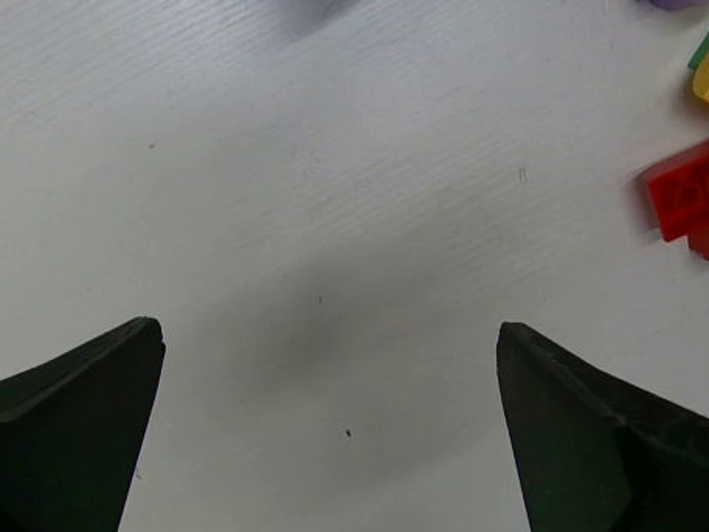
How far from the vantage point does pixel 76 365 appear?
0.110 m

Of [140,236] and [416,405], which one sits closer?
[140,236]

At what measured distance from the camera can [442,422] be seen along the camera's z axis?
1.066 ft

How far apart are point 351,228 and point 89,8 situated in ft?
0.492

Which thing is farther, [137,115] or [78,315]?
[78,315]

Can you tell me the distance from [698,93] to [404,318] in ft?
0.543

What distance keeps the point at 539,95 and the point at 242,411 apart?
213 mm

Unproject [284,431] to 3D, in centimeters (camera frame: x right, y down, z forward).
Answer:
(-3.7, 8.8, 32.1)

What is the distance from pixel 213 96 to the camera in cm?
27.2

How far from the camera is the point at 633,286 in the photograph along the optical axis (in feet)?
1.015

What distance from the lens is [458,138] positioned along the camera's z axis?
28.4 centimetres

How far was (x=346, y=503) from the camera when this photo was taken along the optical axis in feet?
1.100

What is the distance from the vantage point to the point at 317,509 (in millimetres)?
335

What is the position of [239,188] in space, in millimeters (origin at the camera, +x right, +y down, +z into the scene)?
(-54, -36, 284)

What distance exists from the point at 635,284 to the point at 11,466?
295 mm

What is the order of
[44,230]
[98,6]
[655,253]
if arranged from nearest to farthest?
[98,6] → [44,230] → [655,253]

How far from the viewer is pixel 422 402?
12.63 inches

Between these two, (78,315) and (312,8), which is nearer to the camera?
(312,8)

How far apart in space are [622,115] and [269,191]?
6.68 inches

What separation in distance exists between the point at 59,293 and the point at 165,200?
7.1cm

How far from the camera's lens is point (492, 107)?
0.921ft

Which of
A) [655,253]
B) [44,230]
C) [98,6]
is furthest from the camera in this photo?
[655,253]

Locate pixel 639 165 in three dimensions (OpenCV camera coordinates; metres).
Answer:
(0.137, -0.048, 0.292)
